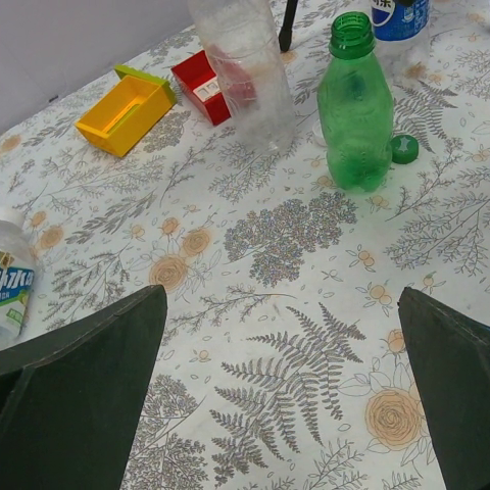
With a barrier placed midway between the white cap at column 3, row 213 and the green bottle at column 354, row 99, which side of it in the image, right or left, would the arm reach to grab the white cap at column 3, row 213?
left
If the photo were cut along a vertical line running between the green bottle at column 354, row 99 and the white cap at column 3, row 213, which piece would hold the white cap at column 3, row 213, the left or right one?
left
Printing this photo line by line beginning at the top, would the green bottle at column 354, row 99 start printing earlier than the white cap at column 3, row 213?
yes
Plotting raw top-origin pixel (x, y) centers on a standard y-up chart, which point sits nearer the chart's top, the green bottle at column 354, row 99 or the white cap at column 3, row 213?
the white cap
With x growing to the right, is centre_x minus the green plastic screw cap at column 404, row 145's x less than zero?
yes
